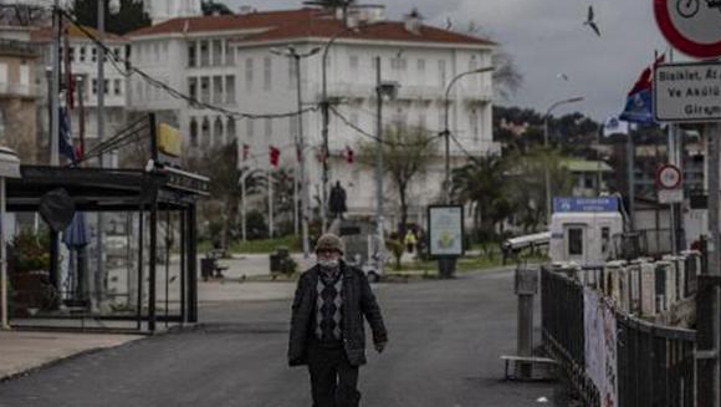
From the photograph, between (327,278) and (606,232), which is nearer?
(327,278)

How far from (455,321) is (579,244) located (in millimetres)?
29679

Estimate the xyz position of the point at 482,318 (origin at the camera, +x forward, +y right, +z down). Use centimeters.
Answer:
(4065, 243, 227)

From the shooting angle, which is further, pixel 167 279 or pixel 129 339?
pixel 167 279

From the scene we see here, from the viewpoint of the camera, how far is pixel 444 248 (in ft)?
247

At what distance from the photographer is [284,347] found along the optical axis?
2996 cm

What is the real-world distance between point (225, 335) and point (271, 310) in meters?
14.3

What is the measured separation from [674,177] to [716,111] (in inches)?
1455

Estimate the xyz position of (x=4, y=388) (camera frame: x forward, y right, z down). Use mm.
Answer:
(22789, -3973, 2067)

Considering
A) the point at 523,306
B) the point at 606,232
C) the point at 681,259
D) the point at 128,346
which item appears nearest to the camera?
the point at 523,306

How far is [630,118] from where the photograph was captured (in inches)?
2147

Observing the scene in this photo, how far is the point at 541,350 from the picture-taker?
1085 inches

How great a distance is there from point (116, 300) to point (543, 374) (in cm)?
2692

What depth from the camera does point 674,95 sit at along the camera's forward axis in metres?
11.9

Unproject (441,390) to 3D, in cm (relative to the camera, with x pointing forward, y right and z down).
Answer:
(2259, 90, 206)

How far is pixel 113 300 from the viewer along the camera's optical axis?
50.0m

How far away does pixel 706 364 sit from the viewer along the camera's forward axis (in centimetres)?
1112

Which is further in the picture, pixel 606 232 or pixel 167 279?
pixel 606 232

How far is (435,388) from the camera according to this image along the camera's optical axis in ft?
74.6

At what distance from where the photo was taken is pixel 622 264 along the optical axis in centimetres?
3109

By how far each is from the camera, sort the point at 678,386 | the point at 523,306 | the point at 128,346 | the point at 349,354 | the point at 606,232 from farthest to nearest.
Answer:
1. the point at 606,232
2. the point at 128,346
3. the point at 523,306
4. the point at 349,354
5. the point at 678,386

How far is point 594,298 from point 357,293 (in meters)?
2.84

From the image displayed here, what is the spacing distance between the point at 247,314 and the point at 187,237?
304 inches
